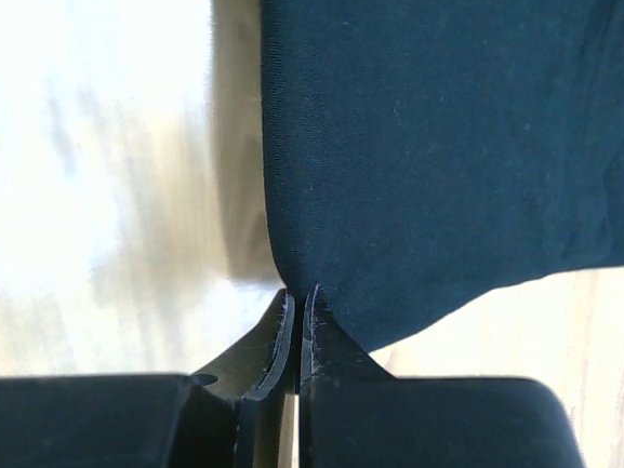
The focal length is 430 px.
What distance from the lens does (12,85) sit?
0.518ft

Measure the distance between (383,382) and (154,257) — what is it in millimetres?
171

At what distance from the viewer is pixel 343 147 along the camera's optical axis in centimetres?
19.1

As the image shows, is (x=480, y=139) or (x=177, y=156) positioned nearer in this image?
(x=177, y=156)

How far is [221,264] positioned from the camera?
0.197m

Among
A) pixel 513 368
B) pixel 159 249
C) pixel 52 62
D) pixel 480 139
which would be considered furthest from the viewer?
pixel 513 368

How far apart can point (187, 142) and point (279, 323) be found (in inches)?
4.12

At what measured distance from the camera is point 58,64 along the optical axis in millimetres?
160

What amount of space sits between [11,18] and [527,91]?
22.6 cm

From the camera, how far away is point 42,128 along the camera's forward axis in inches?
6.44

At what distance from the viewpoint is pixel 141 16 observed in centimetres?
16.5

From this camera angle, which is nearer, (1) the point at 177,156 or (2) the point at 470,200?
(1) the point at 177,156

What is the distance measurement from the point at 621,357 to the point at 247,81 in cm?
31.8

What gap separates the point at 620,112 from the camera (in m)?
0.237

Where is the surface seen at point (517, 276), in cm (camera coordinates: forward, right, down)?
(24.4, 11.9, 2.4)

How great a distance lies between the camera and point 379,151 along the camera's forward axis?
0.651 feet

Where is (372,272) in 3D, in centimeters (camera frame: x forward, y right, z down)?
(20.9, 3.0, 1.9)

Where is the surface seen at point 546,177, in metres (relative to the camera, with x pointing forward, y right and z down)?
(0.232, 0.129, -0.031)

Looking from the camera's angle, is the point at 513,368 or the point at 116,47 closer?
the point at 116,47

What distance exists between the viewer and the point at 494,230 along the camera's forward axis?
0.753ft

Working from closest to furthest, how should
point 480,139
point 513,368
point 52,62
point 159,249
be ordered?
point 52,62 < point 159,249 < point 480,139 < point 513,368

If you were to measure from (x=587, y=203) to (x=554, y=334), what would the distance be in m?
0.088

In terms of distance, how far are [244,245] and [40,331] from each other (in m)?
0.093
